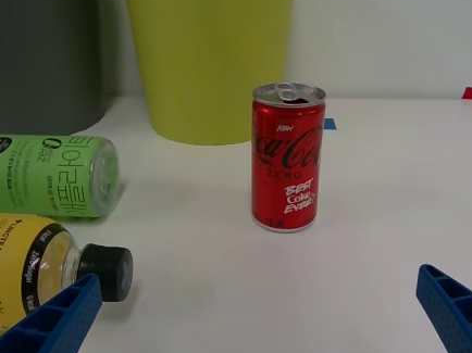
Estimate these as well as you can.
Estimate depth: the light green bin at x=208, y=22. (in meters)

About 0.405 m from the camera.

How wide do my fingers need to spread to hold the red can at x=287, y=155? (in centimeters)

That'd be about 5.0 cm.

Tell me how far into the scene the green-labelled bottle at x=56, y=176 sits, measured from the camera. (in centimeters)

The camera is 30.7 cm from the green-labelled bottle at x=56, y=176.

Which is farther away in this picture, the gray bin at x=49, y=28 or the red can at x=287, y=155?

The gray bin is deeper.

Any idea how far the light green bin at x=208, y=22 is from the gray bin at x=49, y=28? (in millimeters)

I'd say 168 mm.

